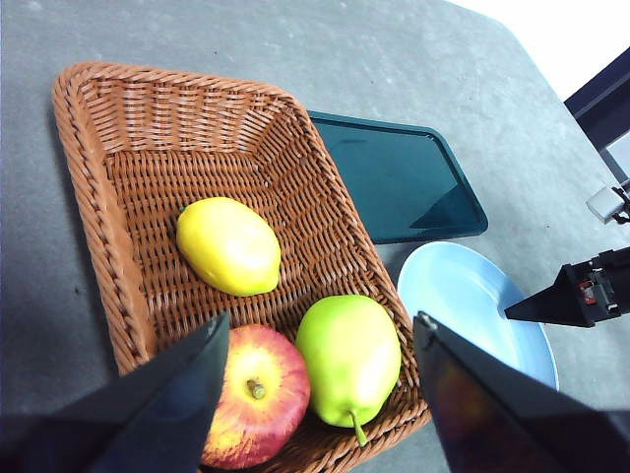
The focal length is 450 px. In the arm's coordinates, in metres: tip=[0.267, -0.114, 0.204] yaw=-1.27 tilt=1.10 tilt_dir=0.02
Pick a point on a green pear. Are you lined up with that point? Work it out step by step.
Green pear: pixel (349, 356)
Where the gripper would land, going straight down: below the image
Gap right in the image ≈ 0.078 m
Gap up in the image ≈ 0.054 m
Image right, in the arm's axes = (cos(yaw), sin(yaw)) = (cos(-1.27), sin(-1.27)) = (0.296, -0.955)
Image up, in the arm's axes = (-sin(yaw), cos(yaw)) = (0.955, 0.296)
Move = gap right × image right + gap up × image up = 0.078 × (0.296, -0.955) + 0.054 × (0.955, 0.296) = (0.075, -0.059) m
New position = tip + move = (0.267, -0.114) + (0.075, -0.059) = (0.342, -0.173) m
Length of the move = √(0.075² + (-0.059)²) = 0.095 m
Lined up (within 0.02 m)? 0.095 ≥ 0.02, so no
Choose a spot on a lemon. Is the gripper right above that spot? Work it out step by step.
Lemon: pixel (227, 245)
Where the gripper would land, going straight down: below the image
Gap right in the image ≈ 0.000 m
Gap up in the image ≈ 0.119 m
Image right, in the arm's axes = (cos(yaw), sin(yaw)) = (cos(-1.27), sin(-1.27)) = (0.296, -0.955)
Image up, in the arm's axes = (-sin(yaw), cos(yaw)) = (0.955, 0.296)
Move = gap right × image right + gap up × image up = 0.000 × (0.296, -0.955) + 0.119 × (0.955, 0.296) = (0.114, 0.035) m
New position = tip + move = (0.267, -0.114) + (0.114, 0.035) = (0.381, -0.079) m
Length of the move = √(0.114² + 0.035²) = 0.119 m
Lined up (within 0.02 m)? 0.119 ≥ 0.02, so no
